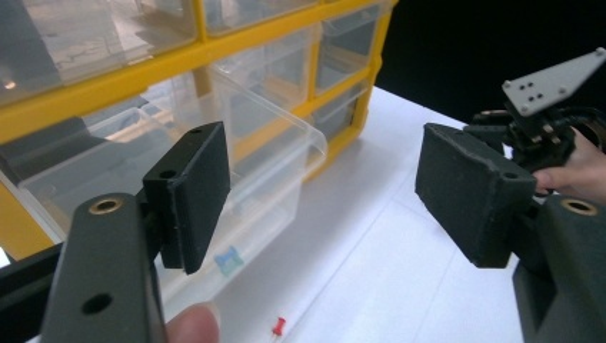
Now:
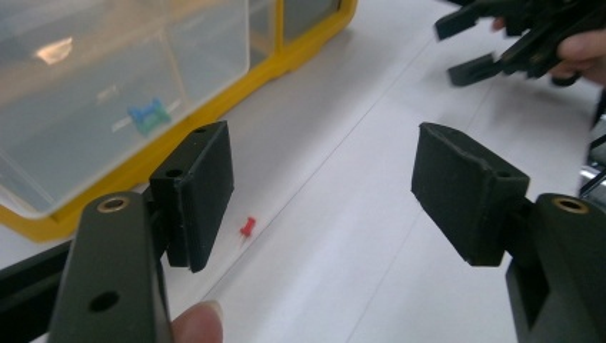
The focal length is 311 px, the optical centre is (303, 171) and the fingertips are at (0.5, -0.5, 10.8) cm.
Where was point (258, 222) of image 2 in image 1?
[288, 321]
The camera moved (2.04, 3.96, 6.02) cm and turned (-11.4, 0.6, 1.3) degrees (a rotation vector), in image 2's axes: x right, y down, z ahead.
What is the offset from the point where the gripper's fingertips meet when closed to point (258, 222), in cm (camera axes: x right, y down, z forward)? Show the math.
In image 1: (288, 321)
Lens distortion: small
Without the rotation = (288, 321) rotated by (11.4, -0.6, -1.3) degrees = (288, 251)
Parallax in x = 288 - 258 = 30 px
Pixels from centre = 288 - 303 = -15 px
Depth = (focal length * move right - pixels from centre * move ahead) / parallax = (311 * 2.04 - (-15) * 6.02) / 30 = (634.44 - (-90.3)) / 30 = 724.74 / 30 = 24.2 cm
Right of the camera = (x - centre x) * depth / focal length = (258 - 303) * 24.2 / 311 = -3.5 cm
Down from the camera = (y - centre y) * depth / focal length = (222 - 171) * 24.2 / 311 = 4.0 cm
From the fingertips = (right, down, depth) - fingertips = (-3.5, 4.0, 24.2) - (0.5, -0.5, 10.8) = (-4.0, 4.5, 13.4) cm
Would the fingertips close on that exact spot? no
